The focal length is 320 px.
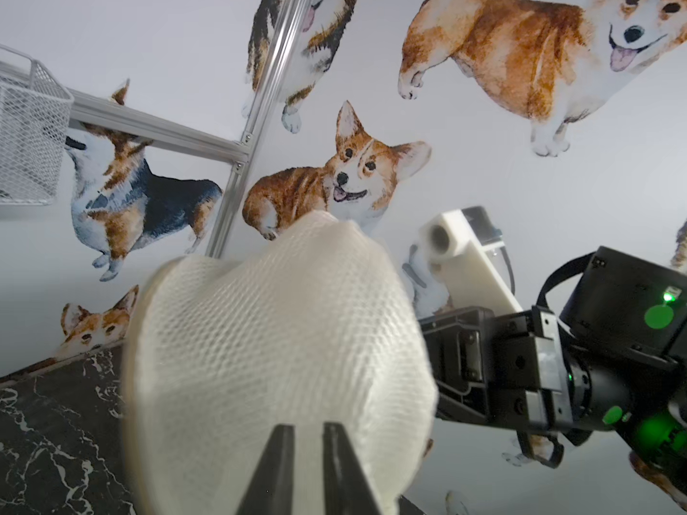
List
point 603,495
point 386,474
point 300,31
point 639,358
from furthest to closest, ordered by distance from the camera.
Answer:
1. point 300,31
2. point 603,495
3. point 639,358
4. point 386,474

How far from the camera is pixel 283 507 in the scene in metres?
0.07

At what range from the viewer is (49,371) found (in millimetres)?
504

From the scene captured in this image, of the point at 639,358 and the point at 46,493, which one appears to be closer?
the point at 639,358

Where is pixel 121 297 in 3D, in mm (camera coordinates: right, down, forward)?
(-450, 76, 613)

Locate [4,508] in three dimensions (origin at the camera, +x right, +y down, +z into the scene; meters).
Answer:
(-0.395, 0.275, 0.337)

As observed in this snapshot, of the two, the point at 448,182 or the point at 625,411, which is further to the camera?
the point at 448,182

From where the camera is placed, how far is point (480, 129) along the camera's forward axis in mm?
600

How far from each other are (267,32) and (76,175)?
0.45 meters

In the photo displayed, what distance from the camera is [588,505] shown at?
0.60 metres

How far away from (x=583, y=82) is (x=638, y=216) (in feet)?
0.69

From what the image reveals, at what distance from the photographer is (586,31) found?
0.54 metres

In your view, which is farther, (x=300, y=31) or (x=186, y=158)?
(x=300, y=31)

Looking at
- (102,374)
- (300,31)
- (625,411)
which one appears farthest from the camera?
(300,31)

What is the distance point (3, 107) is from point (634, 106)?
2.531 ft

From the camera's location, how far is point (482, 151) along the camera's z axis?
0.60m

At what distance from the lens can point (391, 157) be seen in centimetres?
65.6

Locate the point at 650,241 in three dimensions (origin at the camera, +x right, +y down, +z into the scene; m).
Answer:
(0.451, -0.022, 0.530)

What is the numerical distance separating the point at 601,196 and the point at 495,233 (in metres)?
0.39

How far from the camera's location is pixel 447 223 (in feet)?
0.88

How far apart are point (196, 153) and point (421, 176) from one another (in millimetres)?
447

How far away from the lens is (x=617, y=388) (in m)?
0.26

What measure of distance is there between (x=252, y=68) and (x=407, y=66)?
312mm
